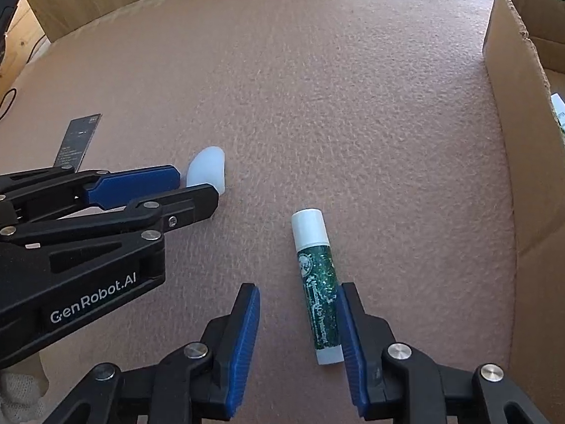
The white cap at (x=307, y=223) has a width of 1.5 cm.
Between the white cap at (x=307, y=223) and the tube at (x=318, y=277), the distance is 2.6 cm.
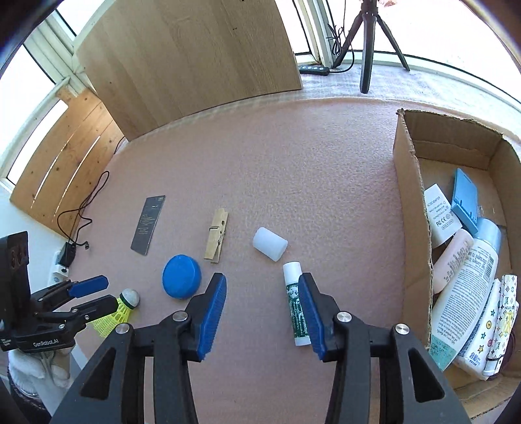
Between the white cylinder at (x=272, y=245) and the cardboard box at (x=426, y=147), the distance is 20.3 cm.
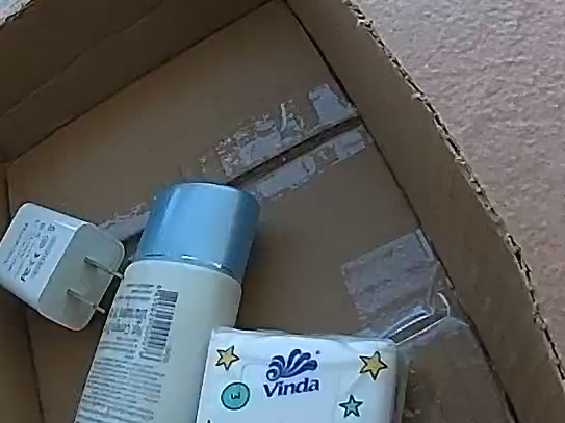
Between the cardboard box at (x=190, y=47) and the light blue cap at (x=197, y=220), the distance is 10.9 cm.
